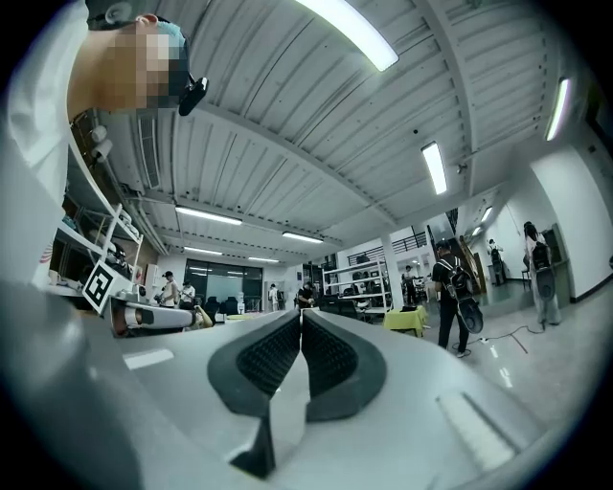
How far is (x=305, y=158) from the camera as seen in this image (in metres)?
1.716

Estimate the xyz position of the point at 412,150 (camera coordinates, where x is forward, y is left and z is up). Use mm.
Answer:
(1684, -1646, 1385)

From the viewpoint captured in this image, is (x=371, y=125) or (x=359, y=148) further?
(x=359, y=148)

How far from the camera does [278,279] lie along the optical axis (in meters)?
6.837

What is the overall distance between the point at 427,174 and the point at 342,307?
3.425m

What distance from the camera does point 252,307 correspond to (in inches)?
253.50

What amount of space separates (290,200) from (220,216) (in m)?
1.394

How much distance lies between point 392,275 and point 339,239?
82.11 inches

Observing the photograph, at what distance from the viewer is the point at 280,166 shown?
2010mm

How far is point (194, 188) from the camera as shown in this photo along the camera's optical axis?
2195mm

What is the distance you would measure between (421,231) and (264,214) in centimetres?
919.0

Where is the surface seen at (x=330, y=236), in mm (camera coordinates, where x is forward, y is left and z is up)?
(4746, -891, 158)

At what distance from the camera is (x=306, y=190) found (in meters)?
2.590

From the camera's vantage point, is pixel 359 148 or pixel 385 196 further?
pixel 385 196

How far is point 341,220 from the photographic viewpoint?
11.224ft

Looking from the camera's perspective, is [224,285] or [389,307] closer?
[389,307]

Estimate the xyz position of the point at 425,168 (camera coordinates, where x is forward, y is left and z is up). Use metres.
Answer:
(1.979, -2.177, 1.304)

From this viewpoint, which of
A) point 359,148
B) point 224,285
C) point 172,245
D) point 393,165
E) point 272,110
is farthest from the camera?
point 224,285

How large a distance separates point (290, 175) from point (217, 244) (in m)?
3.826

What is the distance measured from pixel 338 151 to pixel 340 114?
1.784 feet

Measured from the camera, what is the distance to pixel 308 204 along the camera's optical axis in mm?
3002

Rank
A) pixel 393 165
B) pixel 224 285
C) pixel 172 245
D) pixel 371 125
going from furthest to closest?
pixel 224 285, pixel 172 245, pixel 393 165, pixel 371 125

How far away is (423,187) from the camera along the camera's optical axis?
2.427 m
